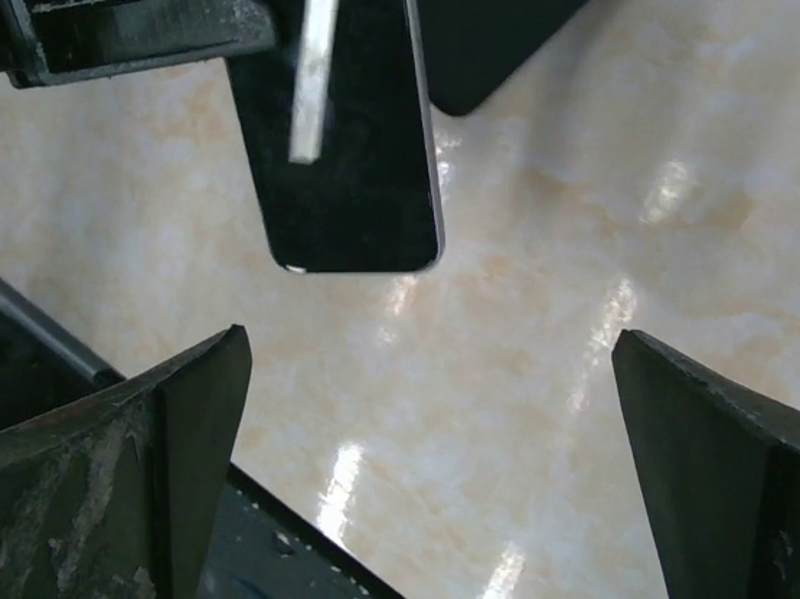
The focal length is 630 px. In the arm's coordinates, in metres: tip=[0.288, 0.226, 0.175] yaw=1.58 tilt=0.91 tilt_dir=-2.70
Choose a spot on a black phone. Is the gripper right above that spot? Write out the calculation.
Black phone: at (352, 203)
Where the gripper would land: (601, 282)
Offset right in the picture ≈ -0.062 m
Offset up in the picture ≈ 0.035 m
Picture right, in the arm's axes = (cos(yaw), sin(yaw)) = (cos(1.58), sin(1.58)) = (-0.009, 1.000)
Picture up, in the arm's axes = (-sin(yaw), cos(yaw)) = (-1.000, -0.009)
Move = offset right × picture right + offset up × picture up = -0.062 × (-0.009, 1.000) + 0.035 × (-1.000, -0.009) = (-0.034, -0.062) m
Target = tip + move = (0.288, 0.226) + (-0.034, -0.062) = (0.254, 0.164) m
Distance to move = √((-0.034)² + (-0.062)²) = 0.071 m
Lined up (within 0.02 m)? 0.071 ≥ 0.02, so no
